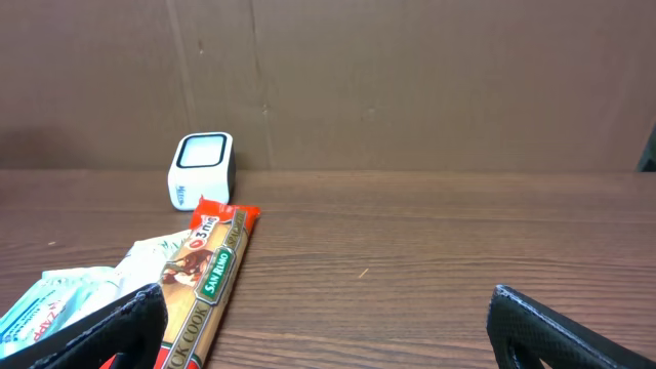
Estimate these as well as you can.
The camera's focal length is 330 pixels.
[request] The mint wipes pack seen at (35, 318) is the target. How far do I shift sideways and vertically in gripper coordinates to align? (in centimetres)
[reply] left: 25.8 / down: 15.9
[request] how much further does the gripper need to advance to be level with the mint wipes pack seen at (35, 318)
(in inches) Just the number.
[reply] 5.6
